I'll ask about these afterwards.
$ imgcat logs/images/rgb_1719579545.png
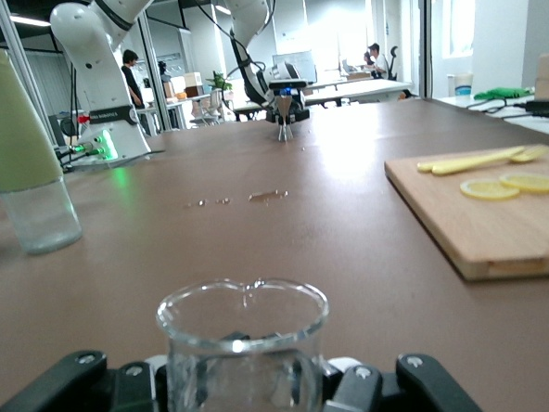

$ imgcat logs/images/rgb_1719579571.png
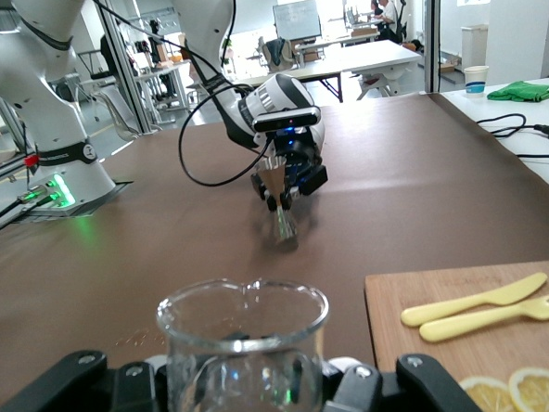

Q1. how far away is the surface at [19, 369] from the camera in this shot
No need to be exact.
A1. The camera is separated from the surface at [19, 369] by 0.44 meters.

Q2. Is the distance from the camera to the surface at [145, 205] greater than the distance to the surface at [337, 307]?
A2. yes

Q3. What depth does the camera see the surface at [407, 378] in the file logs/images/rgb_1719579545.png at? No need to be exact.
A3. The surface at [407, 378] in the file logs/images/rgb_1719579545.png appears at a camera distance of 0.11 meters.

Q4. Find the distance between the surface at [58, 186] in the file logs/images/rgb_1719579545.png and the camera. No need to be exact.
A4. Along the camera's viewing axis, the surface at [58, 186] in the file logs/images/rgb_1719579545.png is 0.46 meters out.

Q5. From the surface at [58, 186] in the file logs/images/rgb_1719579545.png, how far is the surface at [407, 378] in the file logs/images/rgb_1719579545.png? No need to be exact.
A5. distance from the surface at [58, 186] in the file logs/images/rgb_1719579545.png to the surface at [407, 378] in the file logs/images/rgb_1719579545.png is roughly 0.48 meters

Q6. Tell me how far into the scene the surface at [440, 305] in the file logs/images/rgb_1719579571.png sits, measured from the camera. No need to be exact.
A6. The distance from the camera to the surface at [440, 305] in the file logs/images/rgb_1719579571.png is 0.37 meters.

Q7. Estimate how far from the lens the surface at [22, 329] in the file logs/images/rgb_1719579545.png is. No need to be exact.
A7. The surface at [22, 329] in the file logs/images/rgb_1719579545.png has a depth from the camera of 0.30 meters.

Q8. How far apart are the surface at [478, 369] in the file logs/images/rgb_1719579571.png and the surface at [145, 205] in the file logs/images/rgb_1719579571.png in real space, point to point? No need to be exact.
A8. The real-world distance between the surface at [478, 369] in the file logs/images/rgb_1719579571.png and the surface at [145, 205] in the file logs/images/rgb_1719579571.png is approximately 0.73 meters.

